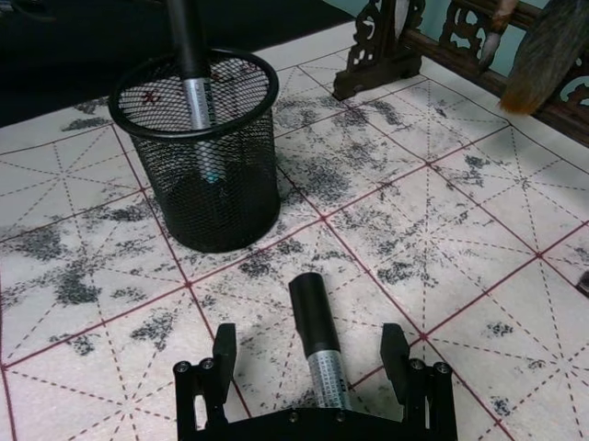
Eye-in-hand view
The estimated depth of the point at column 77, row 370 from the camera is 19.2 cm.
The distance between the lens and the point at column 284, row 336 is 20.4 cm.
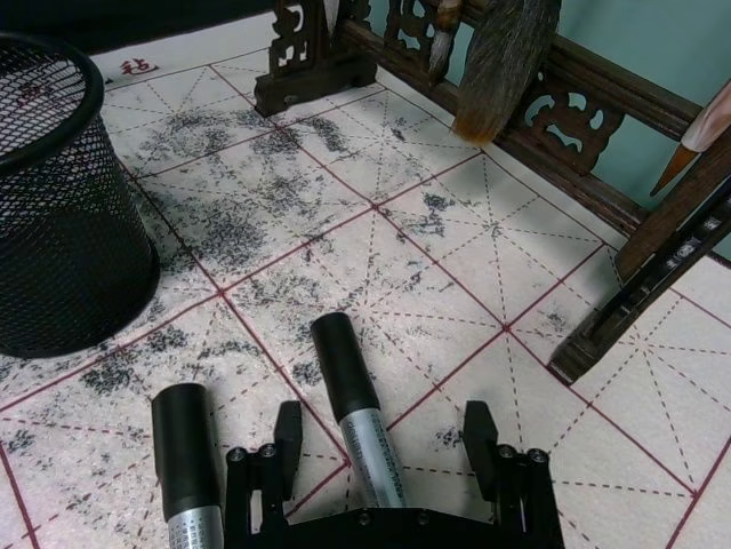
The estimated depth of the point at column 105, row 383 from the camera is 18.8 cm.
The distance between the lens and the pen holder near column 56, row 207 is 15.0 cm.
